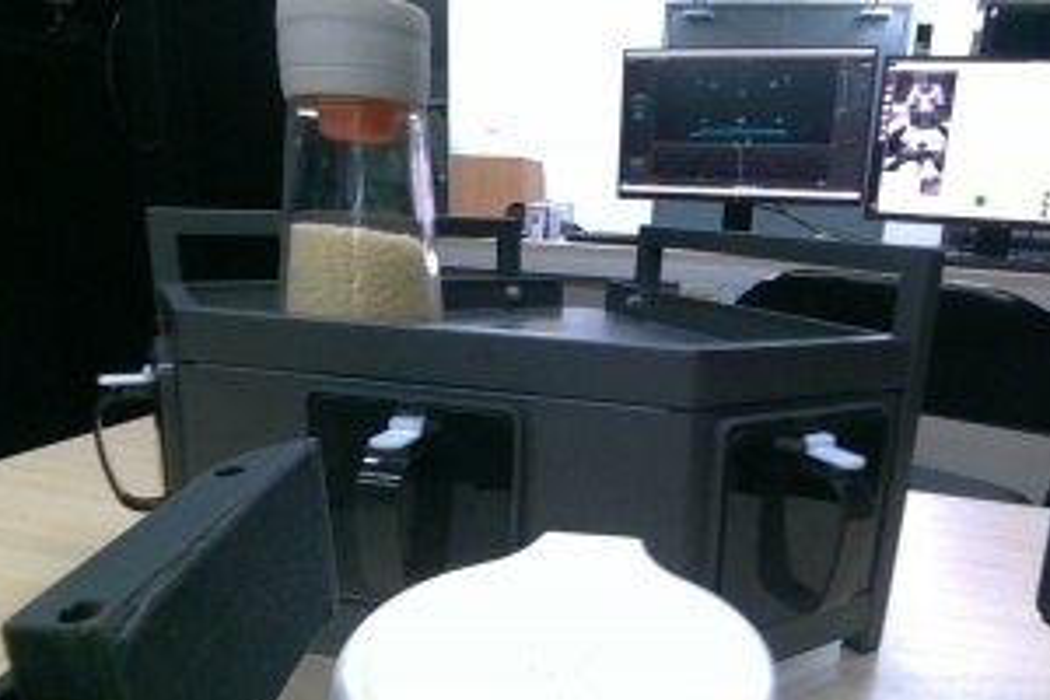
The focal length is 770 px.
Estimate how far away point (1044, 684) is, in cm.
28.7
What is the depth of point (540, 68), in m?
3.782
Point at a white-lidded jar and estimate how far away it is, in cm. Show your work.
Position in the image: (362, 267)
Edges: (286, 162), (430, 159)
Apparent size = √((430 − 286)² + (162 − 159)²) = 144 px
Real size ≈ 5.4 cm
Distance = focal length × real size ÷ apparent size = 770 × 5.4 ÷ 144 = 28.9 cm
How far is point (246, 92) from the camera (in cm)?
154.4
